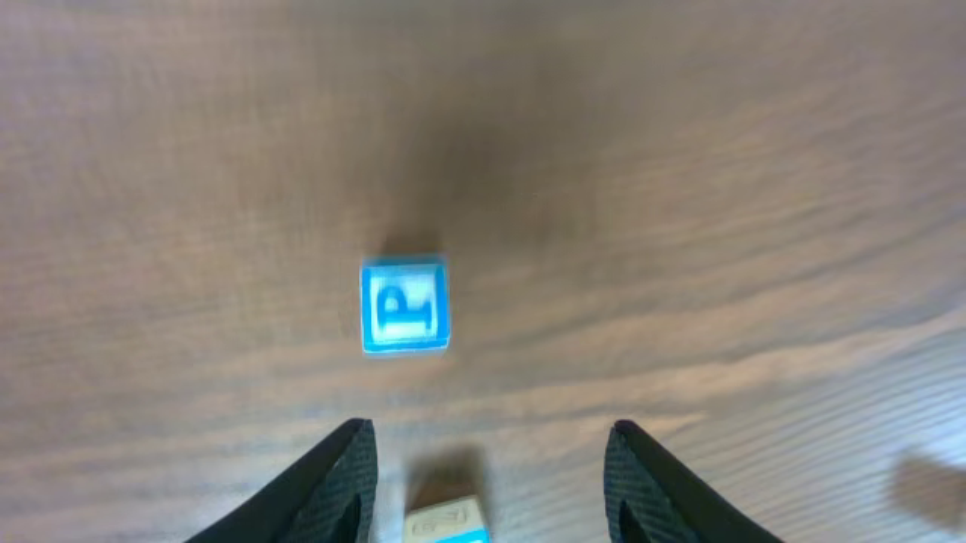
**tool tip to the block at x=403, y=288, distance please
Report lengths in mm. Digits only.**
87

